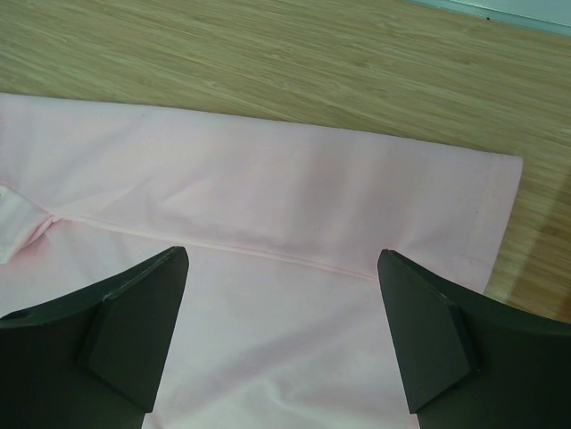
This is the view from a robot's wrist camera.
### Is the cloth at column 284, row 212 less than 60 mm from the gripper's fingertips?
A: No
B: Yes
A

